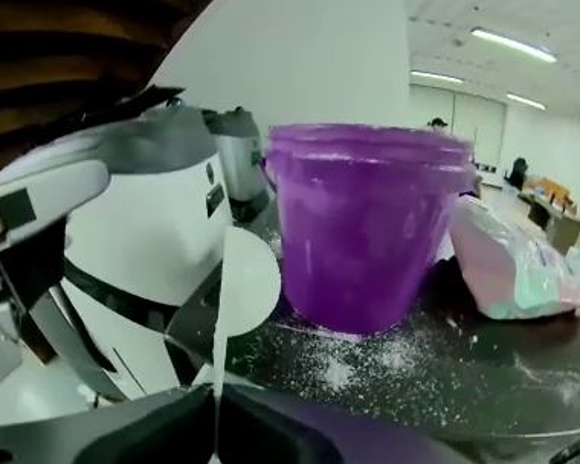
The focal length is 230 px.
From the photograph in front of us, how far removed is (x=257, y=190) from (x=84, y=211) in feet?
3.00

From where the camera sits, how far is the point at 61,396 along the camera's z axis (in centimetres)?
71.6

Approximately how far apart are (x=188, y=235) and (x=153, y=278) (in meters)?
0.11

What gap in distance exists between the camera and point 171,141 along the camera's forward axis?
0.38m

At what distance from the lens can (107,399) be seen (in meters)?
0.62

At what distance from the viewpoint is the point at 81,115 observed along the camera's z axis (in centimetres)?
33.9

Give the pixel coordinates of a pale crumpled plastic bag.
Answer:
(510, 257)

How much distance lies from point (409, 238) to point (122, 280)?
452mm

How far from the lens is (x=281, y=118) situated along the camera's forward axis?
1.37 m

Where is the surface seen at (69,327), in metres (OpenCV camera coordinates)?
(-0.546, 0.228, 0.370)

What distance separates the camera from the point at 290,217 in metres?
0.18

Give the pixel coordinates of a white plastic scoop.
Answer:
(254, 275)

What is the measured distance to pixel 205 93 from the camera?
131.7 centimetres

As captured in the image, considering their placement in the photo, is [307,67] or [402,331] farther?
[307,67]

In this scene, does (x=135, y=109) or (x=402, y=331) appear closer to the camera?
(x=402, y=331)

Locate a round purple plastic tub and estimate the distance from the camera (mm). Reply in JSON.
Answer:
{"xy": [364, 222], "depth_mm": 148}

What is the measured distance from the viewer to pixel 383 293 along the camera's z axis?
0.18 meters

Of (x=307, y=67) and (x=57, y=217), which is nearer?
(x=57, y=217)

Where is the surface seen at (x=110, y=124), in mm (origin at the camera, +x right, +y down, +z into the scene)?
(-298, -210, 318)

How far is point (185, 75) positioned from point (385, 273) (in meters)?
1.66
